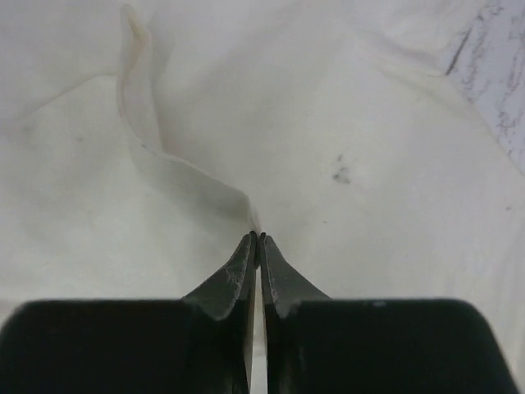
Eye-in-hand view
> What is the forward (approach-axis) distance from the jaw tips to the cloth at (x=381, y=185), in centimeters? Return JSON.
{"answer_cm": 8.4}
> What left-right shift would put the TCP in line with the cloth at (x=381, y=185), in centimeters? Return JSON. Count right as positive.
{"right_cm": 9.5}
